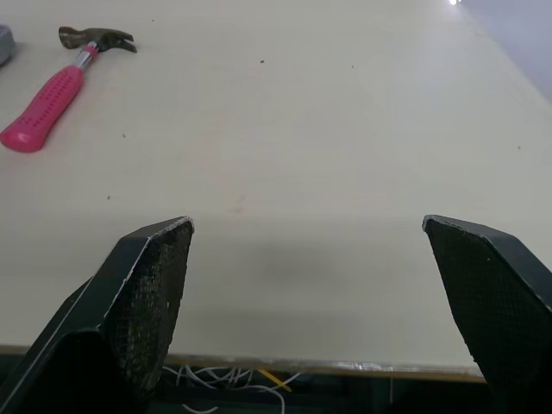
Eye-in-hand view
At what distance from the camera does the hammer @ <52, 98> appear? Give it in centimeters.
25.9cm

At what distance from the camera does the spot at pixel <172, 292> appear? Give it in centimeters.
8.3cm

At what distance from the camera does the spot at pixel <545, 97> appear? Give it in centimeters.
30.0cm

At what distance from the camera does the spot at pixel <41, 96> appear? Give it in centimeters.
25.6cm

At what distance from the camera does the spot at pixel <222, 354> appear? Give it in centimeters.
14.1cm

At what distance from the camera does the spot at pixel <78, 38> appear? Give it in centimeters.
32.2cm

